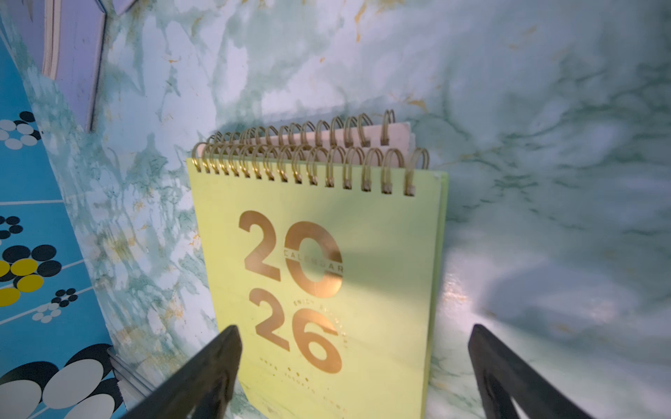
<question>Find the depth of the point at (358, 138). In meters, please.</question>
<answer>The distance between the lens and the point at (358, 138) is 0.10 m.</answer>
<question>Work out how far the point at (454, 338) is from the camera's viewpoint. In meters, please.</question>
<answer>The estimated depth of the point at (454, 338) from the camera is 0.11 m.</answer>
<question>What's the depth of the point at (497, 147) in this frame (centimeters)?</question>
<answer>From where the picture was taken, the point at (497, 147) is about 9 cm away.</answer>
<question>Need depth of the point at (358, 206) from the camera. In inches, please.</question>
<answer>The camera sees the point at (358, 206) at a depth of 4 in.</answer>
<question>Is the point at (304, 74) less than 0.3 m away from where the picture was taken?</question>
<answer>yes</answer>
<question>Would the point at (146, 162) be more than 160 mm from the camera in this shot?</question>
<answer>yes</answer>
